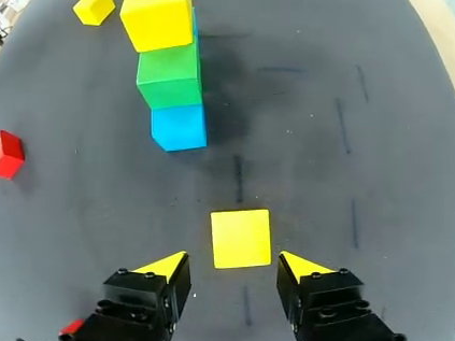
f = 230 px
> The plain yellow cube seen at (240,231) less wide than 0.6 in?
No
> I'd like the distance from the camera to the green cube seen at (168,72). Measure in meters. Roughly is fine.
0.10 m
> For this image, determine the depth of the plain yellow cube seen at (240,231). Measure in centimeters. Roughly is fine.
11 cm
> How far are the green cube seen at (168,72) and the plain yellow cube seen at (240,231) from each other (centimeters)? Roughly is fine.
9 cm
